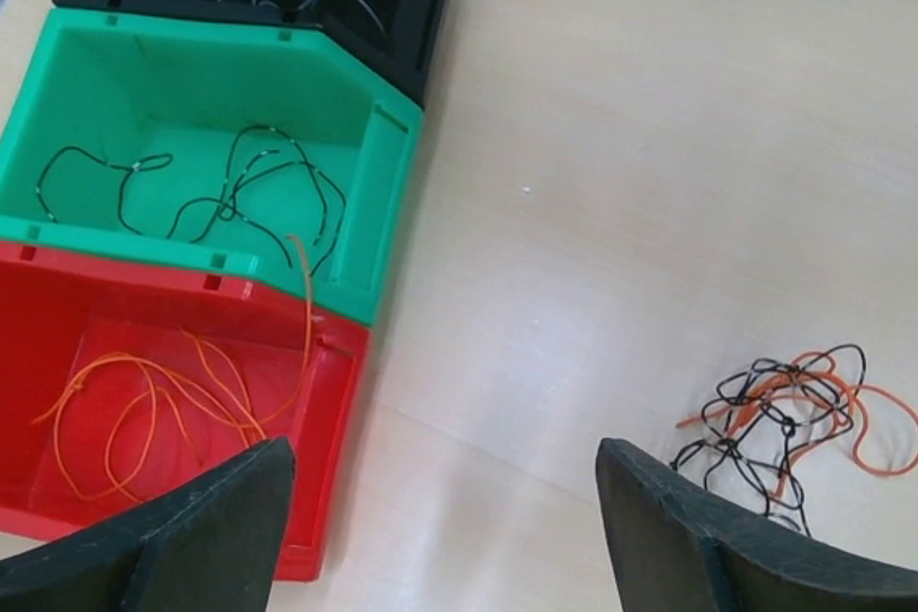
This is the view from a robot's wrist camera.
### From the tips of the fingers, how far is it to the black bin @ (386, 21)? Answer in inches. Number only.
11.0

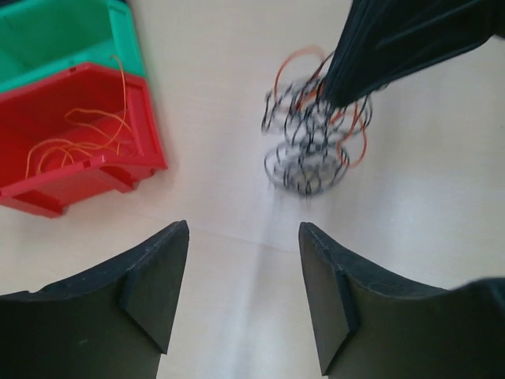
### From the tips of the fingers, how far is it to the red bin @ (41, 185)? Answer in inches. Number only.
9.3

